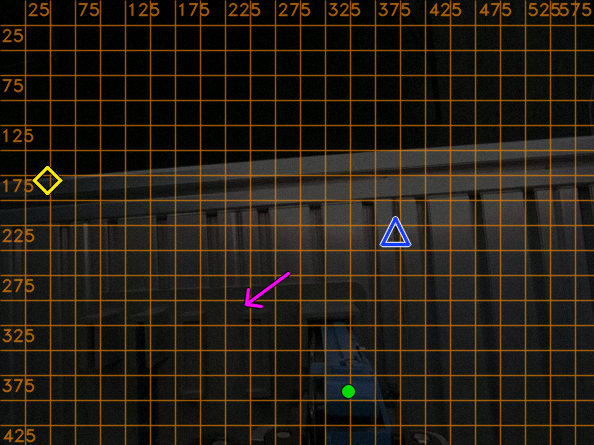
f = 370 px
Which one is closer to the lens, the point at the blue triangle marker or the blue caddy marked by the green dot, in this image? the blue caddy marked by the green dot
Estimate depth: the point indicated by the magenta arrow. 26.3 centimeters
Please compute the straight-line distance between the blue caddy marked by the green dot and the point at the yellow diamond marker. 27.7 centimeters
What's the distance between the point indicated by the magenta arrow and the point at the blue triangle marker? 12.1 centimeters
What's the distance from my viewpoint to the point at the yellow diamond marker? 27.8 centimeters
